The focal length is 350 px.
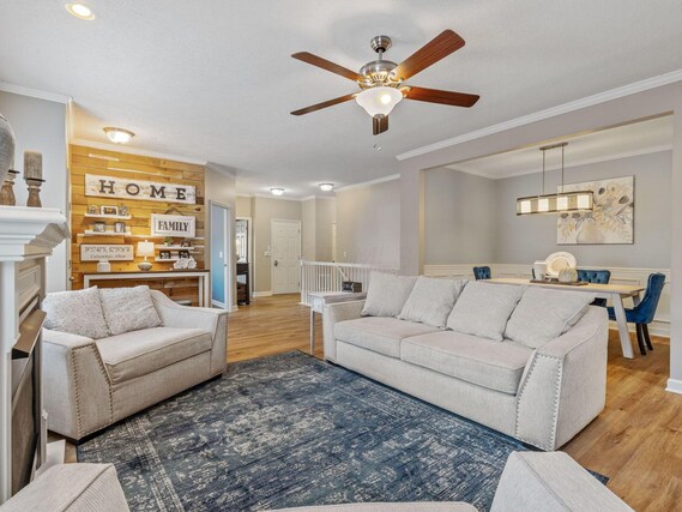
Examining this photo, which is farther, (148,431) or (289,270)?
(289,270)

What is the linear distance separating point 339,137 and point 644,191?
456 cm

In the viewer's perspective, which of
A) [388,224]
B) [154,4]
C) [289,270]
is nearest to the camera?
[154,4]

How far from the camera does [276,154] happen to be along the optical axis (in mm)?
5369

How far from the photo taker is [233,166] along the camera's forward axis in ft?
20.0

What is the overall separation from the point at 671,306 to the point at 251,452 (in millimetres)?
3618

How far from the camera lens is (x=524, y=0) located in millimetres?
2149

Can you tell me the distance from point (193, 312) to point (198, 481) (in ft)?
5.32

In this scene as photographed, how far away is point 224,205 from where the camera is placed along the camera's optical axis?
644 cm

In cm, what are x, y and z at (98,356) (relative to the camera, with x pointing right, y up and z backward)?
(-152, -63, -219)

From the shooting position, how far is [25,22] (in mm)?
2317

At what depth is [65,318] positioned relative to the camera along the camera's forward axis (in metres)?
2.49

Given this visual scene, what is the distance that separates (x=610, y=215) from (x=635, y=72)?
324 centimetres

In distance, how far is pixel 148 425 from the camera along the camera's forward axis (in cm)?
232

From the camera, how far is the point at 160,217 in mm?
5373

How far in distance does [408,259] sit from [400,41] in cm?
332

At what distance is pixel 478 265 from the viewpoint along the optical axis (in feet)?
22.9

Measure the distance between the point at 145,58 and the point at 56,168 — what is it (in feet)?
5.50

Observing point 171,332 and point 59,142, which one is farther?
point 59,142

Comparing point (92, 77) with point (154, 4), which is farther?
point (92, 77)

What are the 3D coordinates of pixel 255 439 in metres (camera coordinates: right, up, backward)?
(-0.53, -1.13, -2.16)

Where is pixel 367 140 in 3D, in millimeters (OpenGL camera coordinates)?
(355, 1565, -4809)

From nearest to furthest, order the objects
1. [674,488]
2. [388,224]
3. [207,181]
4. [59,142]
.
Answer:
[674,488] < [59,142] < [207,181] < [388,224]
